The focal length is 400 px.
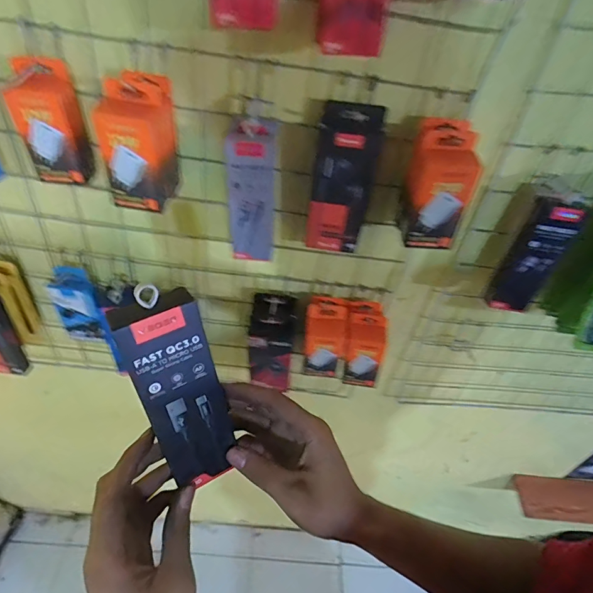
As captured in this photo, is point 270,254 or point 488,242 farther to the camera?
point 488,242

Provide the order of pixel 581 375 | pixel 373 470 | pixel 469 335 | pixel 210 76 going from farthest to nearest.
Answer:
pixel 373 470 > pixel 581 375 > pixel 469 335 > pixel 210 76

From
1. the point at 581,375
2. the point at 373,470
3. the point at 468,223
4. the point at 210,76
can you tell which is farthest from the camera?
the point at 373,470

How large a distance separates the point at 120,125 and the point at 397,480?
1.089 metres

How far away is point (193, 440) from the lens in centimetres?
28.0

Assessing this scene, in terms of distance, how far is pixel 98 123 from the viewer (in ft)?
1.231

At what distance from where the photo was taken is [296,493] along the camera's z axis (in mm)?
287

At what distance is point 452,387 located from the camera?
792 millimetres

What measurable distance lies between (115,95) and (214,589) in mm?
1278

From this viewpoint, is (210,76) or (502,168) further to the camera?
(502,168)

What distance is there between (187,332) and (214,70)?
1.033 feet

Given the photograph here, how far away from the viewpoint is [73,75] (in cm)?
42.4

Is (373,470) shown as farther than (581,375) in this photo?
Yes

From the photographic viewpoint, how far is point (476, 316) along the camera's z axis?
25.86 inches

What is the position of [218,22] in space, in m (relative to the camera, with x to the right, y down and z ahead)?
(-0.066, -0.232, 0.334)

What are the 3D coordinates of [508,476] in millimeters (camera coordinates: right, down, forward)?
(549, 467, 1064)

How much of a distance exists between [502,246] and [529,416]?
0.487m

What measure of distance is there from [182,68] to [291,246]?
257 mm

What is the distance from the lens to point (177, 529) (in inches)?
10.73

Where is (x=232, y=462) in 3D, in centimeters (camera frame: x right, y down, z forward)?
(-4.9, 12.5, 30.2)

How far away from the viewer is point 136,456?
0.273 metres

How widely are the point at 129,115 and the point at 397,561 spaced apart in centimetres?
46.6

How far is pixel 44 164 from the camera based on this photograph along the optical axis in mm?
441
